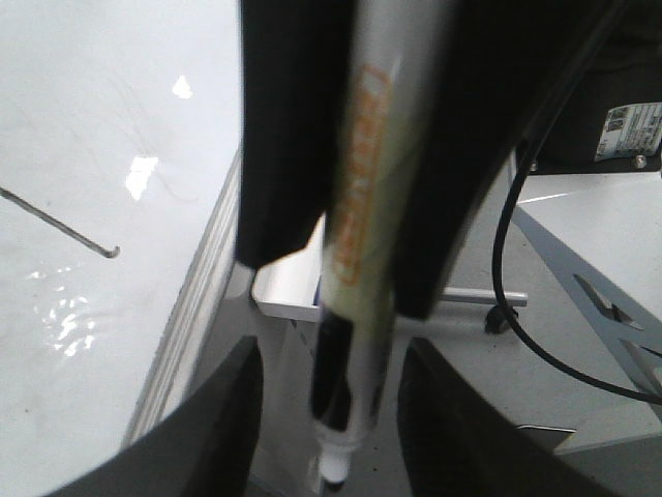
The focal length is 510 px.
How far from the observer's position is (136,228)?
0.251m

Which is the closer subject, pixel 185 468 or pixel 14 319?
pixel 185 468

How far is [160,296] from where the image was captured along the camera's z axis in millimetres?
246

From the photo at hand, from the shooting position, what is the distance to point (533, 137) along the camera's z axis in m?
0.363

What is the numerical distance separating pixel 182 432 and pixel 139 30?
0.278 m

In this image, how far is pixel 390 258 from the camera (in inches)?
2.84

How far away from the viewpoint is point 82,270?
0.751 feet

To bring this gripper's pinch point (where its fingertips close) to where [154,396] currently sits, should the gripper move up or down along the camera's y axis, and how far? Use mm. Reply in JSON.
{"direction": "down", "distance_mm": 41}

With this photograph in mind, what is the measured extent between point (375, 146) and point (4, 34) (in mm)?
257

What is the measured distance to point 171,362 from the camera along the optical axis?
0.770 feet

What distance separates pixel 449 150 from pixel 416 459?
65 mm

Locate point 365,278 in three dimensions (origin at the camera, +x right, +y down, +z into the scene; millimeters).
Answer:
(5, 7, 76)

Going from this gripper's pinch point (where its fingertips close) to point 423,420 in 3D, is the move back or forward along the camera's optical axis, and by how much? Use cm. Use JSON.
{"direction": "back", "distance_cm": 2.3}

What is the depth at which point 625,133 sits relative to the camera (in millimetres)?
351

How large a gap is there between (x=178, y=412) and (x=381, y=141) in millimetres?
52

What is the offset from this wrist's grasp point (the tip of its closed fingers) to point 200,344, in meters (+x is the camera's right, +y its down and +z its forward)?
(-0.063, 0.023, 0.129)

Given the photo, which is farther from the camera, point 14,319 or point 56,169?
point 56,169

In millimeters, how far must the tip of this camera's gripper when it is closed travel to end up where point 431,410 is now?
33

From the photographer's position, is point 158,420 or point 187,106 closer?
point 158,420

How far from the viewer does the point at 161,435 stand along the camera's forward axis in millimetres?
73

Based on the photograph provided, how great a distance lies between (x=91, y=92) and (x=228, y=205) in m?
0.089

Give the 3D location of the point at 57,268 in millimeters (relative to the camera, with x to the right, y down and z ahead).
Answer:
(-119, 18, 223)

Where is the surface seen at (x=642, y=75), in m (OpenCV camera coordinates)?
(0.190, -0.093, 0.315)

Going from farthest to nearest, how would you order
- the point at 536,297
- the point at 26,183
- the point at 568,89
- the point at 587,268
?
the point at 536,297, the point at 587,268, the point at 568,89, the point at 26,183

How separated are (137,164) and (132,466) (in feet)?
0.728

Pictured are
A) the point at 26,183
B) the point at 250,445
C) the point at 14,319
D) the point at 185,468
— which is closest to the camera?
the point at 185,468

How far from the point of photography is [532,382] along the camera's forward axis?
106.8 cm
